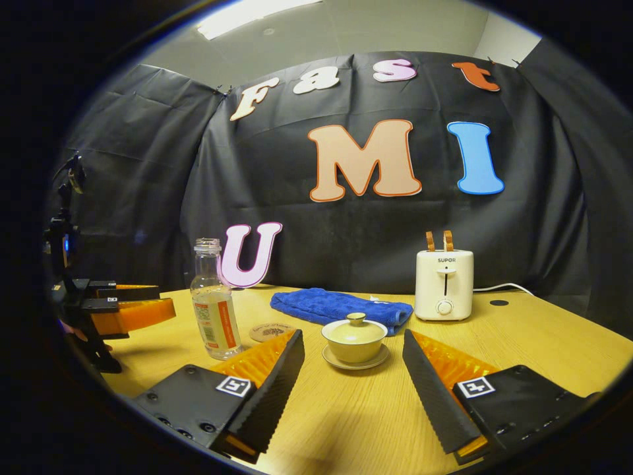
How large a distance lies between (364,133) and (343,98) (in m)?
0.262

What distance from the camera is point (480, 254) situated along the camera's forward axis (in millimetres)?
504

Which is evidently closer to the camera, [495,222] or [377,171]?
[495,222]

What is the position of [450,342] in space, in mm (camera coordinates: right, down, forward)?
(213, 203, 259)

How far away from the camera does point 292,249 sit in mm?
826

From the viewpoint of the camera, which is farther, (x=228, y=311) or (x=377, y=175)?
(x=377, y=175)

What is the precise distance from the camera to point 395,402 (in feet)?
0.488

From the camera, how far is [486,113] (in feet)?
1.536

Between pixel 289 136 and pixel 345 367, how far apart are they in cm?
92.5

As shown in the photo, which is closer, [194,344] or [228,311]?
[228,311]

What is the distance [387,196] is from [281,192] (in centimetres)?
42.1

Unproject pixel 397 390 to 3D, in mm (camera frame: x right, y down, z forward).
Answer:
(81, 201, 170)

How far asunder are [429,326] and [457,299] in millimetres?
86

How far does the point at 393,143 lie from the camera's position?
24.98 inches

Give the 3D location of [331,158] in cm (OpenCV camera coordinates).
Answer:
(4.6, -32.7, 72.7)

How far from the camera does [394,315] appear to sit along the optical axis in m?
0.344

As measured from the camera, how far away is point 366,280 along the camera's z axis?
0.708 metres

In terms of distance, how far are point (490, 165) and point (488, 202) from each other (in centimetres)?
15.1

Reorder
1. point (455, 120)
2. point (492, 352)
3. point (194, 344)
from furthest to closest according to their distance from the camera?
point (455, 120)
point (194, 344)
point (492, 352)

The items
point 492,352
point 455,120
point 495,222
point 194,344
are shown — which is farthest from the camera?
point 455,120

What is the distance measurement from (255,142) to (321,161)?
1.389ft

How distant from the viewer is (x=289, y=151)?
817 millimetres

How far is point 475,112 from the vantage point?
0.492 metres
